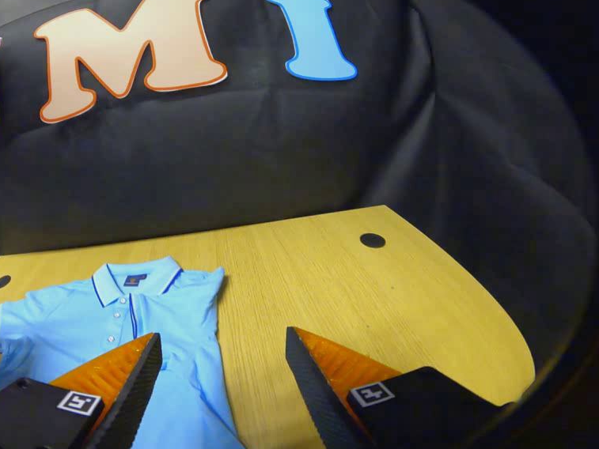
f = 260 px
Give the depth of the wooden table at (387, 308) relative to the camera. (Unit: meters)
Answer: 0.345 m
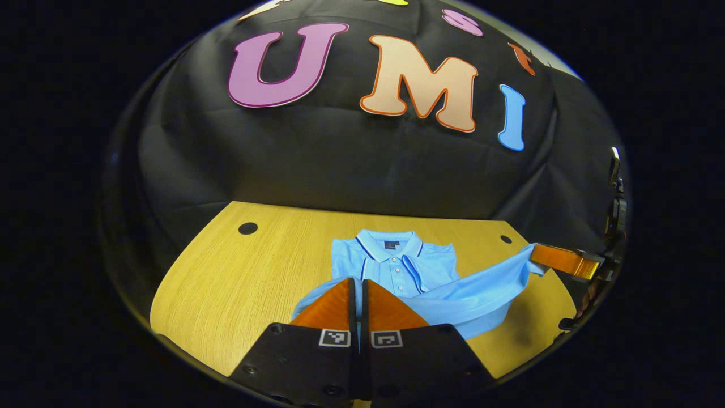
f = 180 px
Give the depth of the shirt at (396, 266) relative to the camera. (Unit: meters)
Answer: 0.344 m
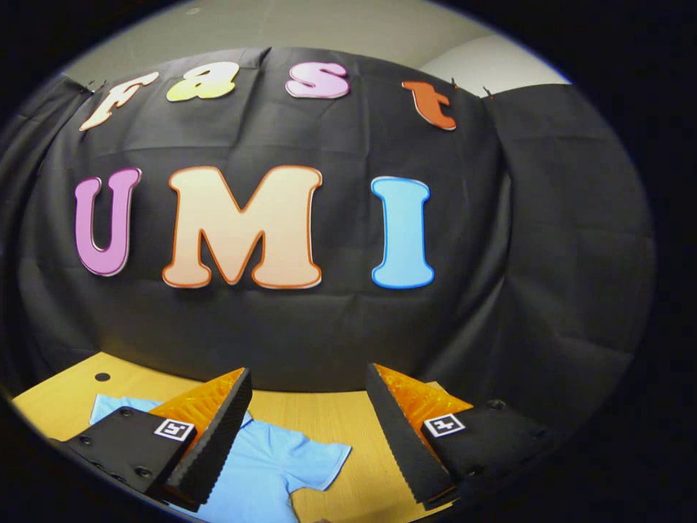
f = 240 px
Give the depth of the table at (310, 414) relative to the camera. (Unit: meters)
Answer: 0.415 m
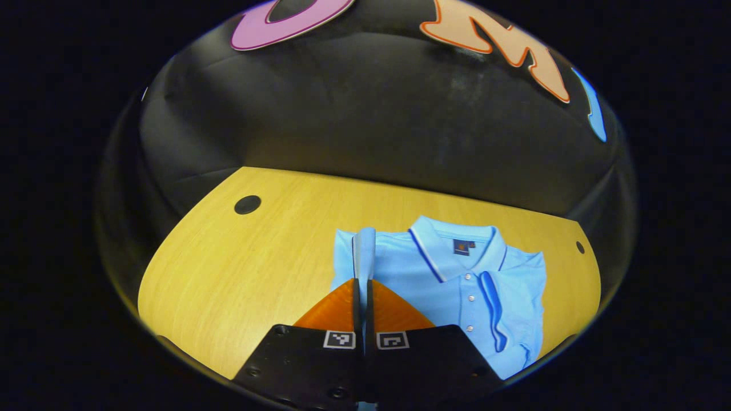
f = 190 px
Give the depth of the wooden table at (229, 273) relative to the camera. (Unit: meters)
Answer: 0.174 m
